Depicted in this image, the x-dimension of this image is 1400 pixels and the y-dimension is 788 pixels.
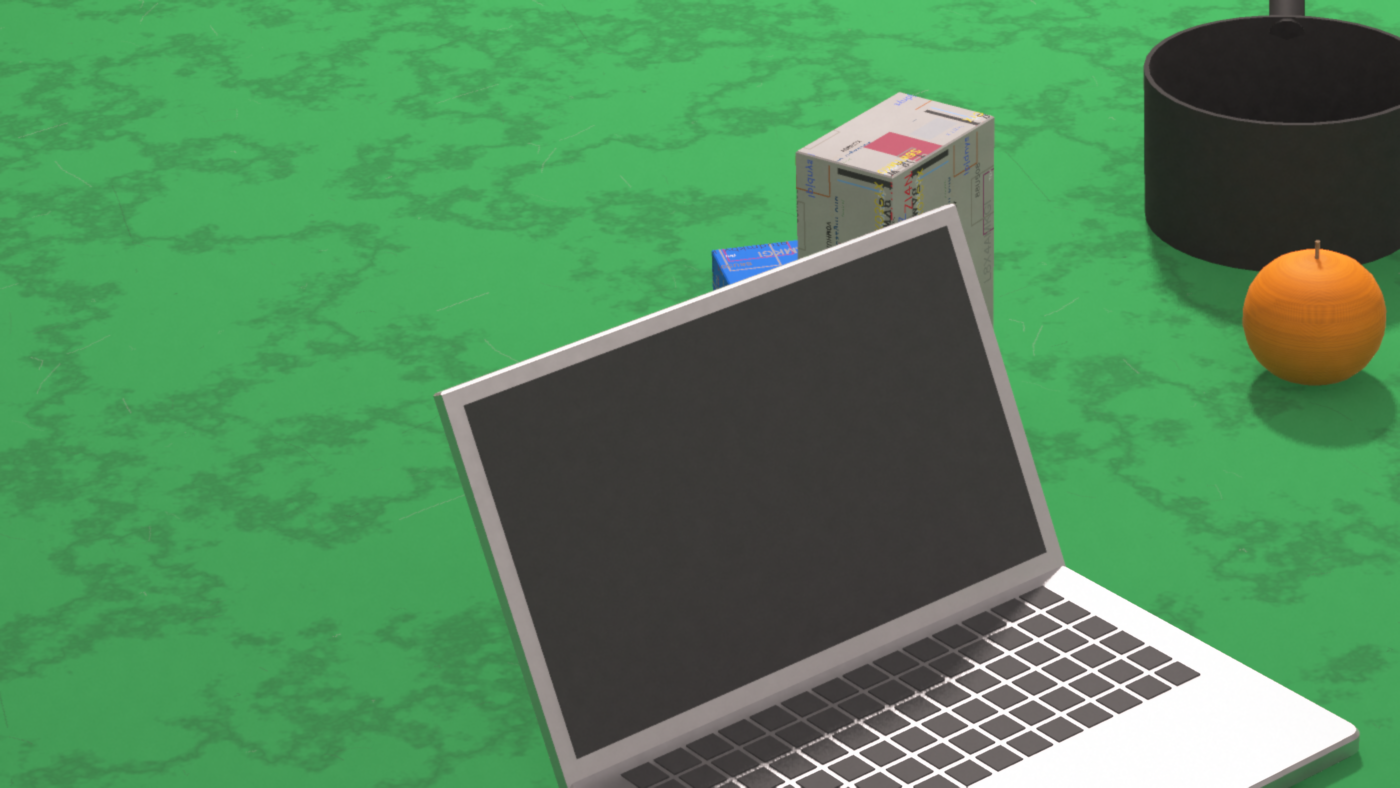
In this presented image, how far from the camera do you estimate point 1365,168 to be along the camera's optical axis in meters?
2.241

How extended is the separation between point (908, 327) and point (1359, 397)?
340 millimetres

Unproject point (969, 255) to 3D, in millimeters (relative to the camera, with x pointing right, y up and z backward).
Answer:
(134, 69, -1929)

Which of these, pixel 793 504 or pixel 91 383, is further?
pixel 91 383

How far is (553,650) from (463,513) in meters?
0.269

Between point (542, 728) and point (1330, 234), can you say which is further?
point (1330, 234)

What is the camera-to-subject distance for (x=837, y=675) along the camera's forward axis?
1.857 meters

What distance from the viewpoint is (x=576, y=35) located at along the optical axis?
2629 millimetres

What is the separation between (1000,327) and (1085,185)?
0.670 feet

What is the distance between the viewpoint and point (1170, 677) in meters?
1.844

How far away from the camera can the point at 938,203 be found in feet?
6.671

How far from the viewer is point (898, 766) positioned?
1782 millimetres

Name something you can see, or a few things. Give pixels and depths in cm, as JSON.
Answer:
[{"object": "pot", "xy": [1274, 168], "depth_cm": 223.4}]

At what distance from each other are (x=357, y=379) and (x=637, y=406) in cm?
39.9

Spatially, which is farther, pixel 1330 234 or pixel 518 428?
pixel 1330 234

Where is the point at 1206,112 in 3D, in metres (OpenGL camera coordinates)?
(0.293, 0.163, -2.239)

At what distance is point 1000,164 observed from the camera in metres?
2.416

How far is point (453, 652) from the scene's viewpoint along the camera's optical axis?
1.911 metres
